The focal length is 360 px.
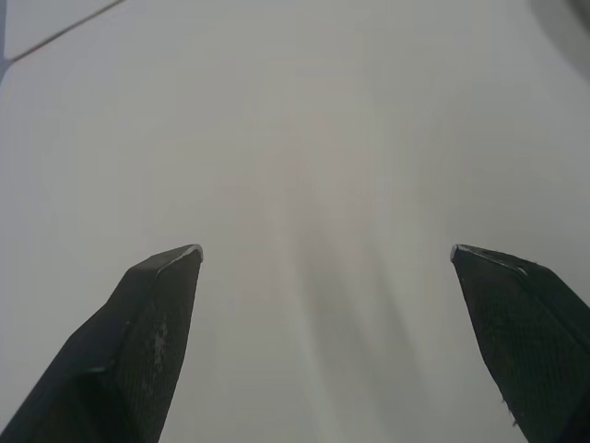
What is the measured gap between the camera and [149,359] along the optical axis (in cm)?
6.5

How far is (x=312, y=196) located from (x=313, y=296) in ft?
0.169

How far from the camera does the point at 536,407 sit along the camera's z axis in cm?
6.6

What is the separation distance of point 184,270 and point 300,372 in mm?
94

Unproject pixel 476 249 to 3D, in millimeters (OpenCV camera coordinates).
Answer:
(47, 7, 94)

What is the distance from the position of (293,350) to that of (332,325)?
0.068 feet

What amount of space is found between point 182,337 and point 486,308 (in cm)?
7.0

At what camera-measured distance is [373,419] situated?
0.142 meters

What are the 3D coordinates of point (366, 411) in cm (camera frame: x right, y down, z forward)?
(2.8, 7.6, 14.4)

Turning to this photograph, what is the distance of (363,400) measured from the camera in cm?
14.6

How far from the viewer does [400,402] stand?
140 millimetres

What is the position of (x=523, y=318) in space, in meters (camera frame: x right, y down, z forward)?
(0.044, 0.019, 0.070)

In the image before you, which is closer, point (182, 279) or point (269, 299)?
point (182, 279)

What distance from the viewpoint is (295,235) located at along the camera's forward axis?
0.182m

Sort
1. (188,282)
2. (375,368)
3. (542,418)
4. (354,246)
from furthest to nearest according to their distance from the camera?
1. (354,246)
2. (375,368)
3. (188,282)
4. (542,418)

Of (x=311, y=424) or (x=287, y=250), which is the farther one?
(x=287, y=250)

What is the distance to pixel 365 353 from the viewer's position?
6.00 inches

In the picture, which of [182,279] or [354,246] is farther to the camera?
[354,246]

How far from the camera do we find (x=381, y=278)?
16.1 cm

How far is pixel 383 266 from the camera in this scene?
0.162m

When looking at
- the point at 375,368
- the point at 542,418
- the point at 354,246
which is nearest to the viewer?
the point at 542,418

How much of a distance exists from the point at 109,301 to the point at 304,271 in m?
0.116

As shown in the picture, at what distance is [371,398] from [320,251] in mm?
67
